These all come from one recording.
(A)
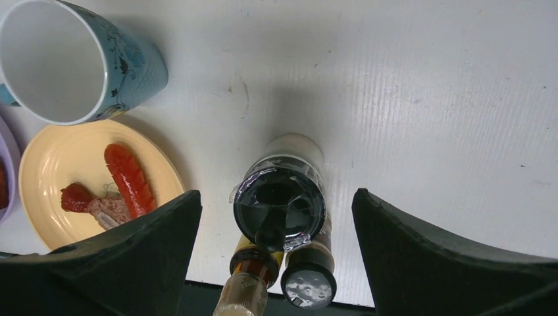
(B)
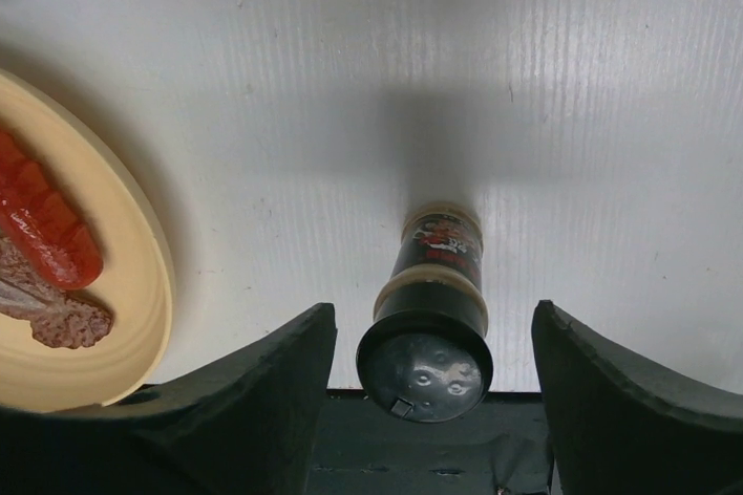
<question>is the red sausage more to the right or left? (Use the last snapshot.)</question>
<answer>left</answer>
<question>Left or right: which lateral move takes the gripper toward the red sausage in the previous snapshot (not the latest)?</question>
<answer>left</answer>
